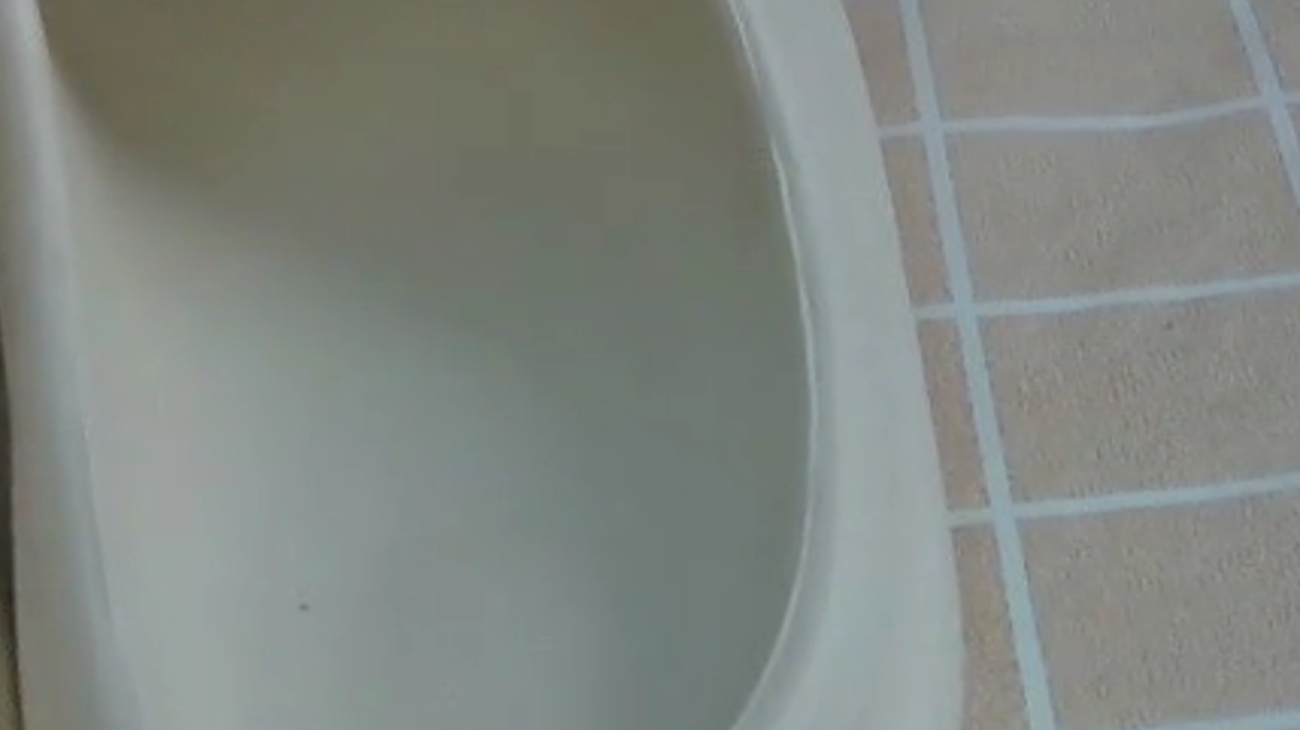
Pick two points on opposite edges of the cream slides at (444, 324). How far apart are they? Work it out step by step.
Physical size ≈ 9.4 cm
Edges: (8, 372), (896, 275)
Apparent size = √((896 - 8)² + (372 - 275)²) = 893 px
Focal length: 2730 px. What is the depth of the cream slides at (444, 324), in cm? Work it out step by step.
Distance from the camera = focal length · physical size / apparent size = 2730 · 9.4 / 893 = 28.7 cm
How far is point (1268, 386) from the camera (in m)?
0.337
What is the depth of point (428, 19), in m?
0.363
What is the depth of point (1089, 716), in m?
0.298
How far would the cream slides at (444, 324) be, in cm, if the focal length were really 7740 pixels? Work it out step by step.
Distance from the camera = focal length · physical size / apparent size = 7740 · 9.4 / 893 = 81.5 cm
